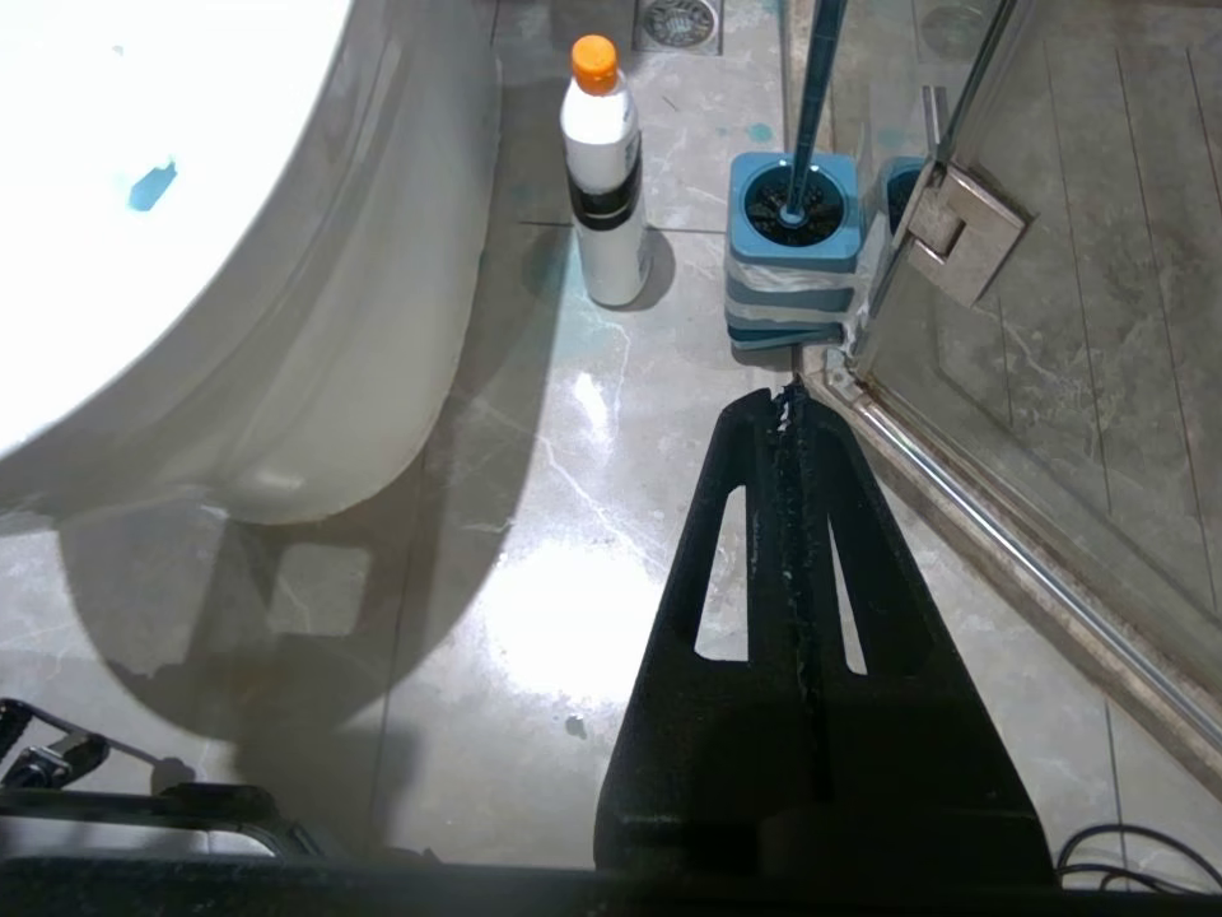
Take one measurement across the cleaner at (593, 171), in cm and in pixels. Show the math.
Physical size ≈ 5.6 cm
Edges: (568, 175), (640, 165)
Size in pixels = sqrt((640 - 568)^2 + (175 - 165)^2) = 73 px
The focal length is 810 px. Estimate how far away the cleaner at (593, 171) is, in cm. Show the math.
Depth = focal length * physical size / size in pixels = 810 * 5.6 / 73 = 62.1 cm
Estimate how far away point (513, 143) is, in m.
0.838
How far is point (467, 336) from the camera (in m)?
0.769
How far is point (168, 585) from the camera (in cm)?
68.9
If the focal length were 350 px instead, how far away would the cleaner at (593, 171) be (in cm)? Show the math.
Depth = focal length * physical size / size in pixels = 350 * 5.6 / 73 = 26.8 cm
